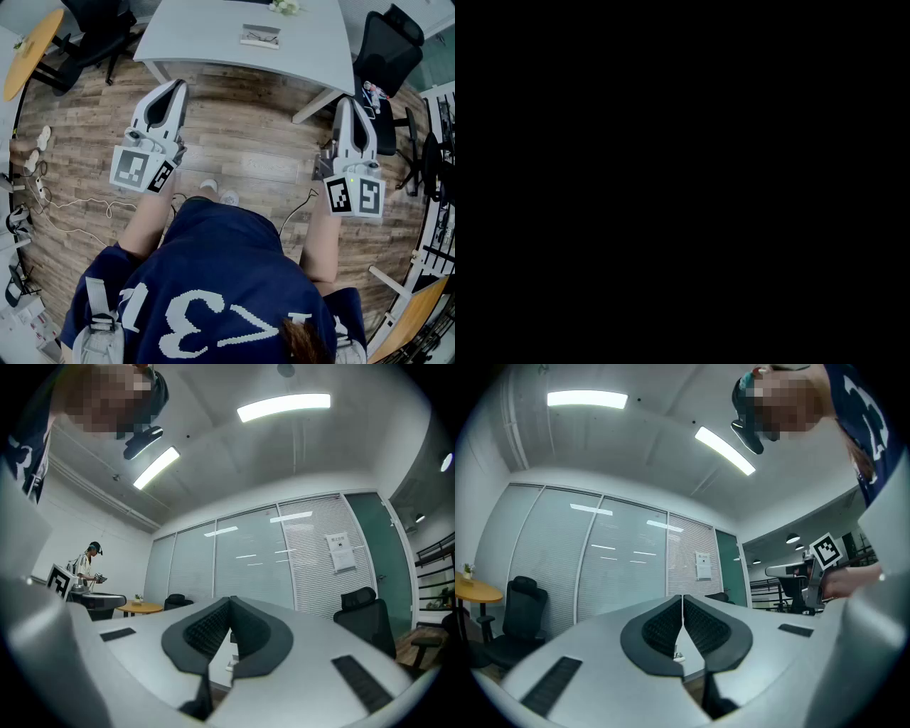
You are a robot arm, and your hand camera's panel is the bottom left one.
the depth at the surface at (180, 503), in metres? approx. 2.74 metres
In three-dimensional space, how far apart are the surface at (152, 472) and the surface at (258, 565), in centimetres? approx. 224 centimetres
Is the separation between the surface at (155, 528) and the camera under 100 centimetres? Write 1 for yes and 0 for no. 0
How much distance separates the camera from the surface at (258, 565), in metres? approx. 1.37 metres
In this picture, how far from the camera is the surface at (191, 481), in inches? approx. 95 inches
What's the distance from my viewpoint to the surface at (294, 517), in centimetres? approx. 136 centimetres
